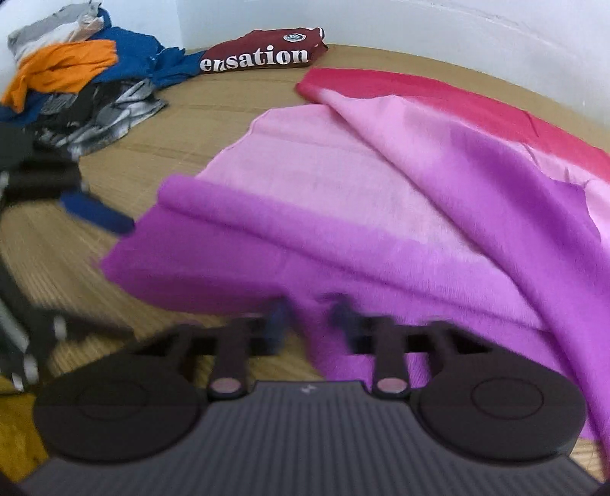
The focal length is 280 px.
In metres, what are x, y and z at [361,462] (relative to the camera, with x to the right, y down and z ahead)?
(0.009, 0.035, 0.041)

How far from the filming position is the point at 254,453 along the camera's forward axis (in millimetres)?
42

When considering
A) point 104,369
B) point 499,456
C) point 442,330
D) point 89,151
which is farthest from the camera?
point 89,151

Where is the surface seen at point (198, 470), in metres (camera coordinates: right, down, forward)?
(-0.020, 0.036, 0.037)

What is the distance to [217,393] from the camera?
0.191 ft

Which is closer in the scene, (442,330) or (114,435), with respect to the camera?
(114,435)

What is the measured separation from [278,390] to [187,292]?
118 mm

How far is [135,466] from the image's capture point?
0.035 m

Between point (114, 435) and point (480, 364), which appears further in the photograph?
point (480, 364)

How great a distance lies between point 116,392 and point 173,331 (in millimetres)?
35

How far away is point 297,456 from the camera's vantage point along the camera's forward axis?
0.042 m

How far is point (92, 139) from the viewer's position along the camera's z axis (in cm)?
32.5

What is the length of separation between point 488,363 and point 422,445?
0.033 metres

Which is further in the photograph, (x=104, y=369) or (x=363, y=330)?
(x=363, y=330)

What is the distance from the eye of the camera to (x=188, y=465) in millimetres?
38

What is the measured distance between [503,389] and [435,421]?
21mm

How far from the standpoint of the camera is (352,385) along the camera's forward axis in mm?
63

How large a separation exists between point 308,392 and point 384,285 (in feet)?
0.348

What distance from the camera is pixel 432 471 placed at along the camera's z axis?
37 mm

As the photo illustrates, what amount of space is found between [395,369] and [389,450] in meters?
0.027

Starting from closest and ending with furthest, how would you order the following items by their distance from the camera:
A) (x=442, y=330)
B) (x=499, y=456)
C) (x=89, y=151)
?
(x=499, y=456) < (x=442, y=330) < (x=89, y=151)

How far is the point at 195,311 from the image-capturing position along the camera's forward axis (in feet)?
0.517

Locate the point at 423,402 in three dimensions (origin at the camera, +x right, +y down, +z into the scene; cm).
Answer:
(2.5, 3.1, 5.4)
